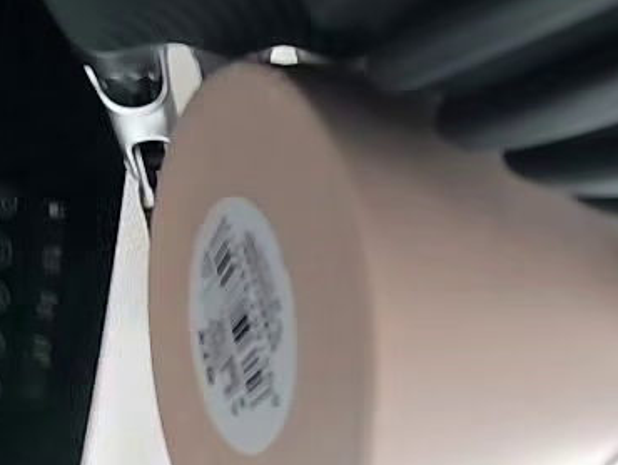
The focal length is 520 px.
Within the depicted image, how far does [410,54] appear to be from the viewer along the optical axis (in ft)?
0.209

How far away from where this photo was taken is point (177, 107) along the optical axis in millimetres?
138

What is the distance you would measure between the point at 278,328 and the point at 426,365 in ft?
0.083

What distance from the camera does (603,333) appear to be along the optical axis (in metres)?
0.085

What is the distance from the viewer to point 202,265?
0.100 metres

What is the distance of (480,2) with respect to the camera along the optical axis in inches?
2.24

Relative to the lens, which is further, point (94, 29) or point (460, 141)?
point (94, 29)

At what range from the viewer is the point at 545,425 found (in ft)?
0.260

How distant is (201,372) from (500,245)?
0.198 feet

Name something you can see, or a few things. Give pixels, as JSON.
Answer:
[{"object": "cup", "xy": [328, 330]}]

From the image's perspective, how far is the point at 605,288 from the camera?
0.285ft

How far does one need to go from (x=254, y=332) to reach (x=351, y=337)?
2.3 cm

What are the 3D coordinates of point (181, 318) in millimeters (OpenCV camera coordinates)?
(-27, 18, 107)

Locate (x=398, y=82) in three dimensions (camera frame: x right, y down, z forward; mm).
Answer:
(11, -18, 68)

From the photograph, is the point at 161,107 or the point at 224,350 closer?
the point at 224,350

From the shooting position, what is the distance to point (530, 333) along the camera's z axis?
0.256 ft

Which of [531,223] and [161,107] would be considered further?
[161,107]

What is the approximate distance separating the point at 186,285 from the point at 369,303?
0.048 meters
